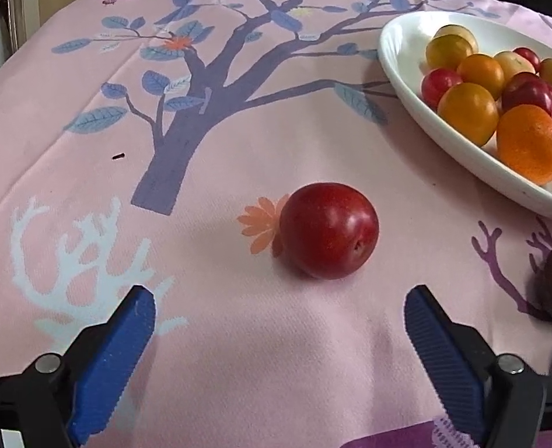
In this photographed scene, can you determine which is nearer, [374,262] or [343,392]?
[343,392]

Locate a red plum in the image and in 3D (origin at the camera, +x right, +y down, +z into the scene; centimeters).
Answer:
[329,231], at (1.9, 0.3, 12.8)

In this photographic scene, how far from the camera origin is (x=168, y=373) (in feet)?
0.405

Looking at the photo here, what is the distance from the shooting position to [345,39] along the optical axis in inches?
11.08

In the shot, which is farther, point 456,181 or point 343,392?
point 456,181

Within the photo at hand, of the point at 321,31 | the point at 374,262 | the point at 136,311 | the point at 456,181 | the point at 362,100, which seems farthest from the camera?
the point at 321,31

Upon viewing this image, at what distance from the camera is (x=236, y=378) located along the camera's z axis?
4.89 inches

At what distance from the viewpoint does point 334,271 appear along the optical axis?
0.135 m

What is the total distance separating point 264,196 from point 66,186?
0.109 metres

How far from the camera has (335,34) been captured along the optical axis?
0.943 ft

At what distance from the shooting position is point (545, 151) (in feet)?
0.481

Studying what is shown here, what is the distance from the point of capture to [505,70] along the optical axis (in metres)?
0.209

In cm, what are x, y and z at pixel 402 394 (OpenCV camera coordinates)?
(4.8, 6.6, 12.0)

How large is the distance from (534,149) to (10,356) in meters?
0.267

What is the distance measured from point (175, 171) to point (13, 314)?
0.365ft

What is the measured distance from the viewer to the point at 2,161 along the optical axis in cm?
18.0

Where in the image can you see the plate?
(401, 75)

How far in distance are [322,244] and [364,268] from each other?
3.4 cm

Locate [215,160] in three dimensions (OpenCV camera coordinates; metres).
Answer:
(-0.032, -0.034, 0.188)
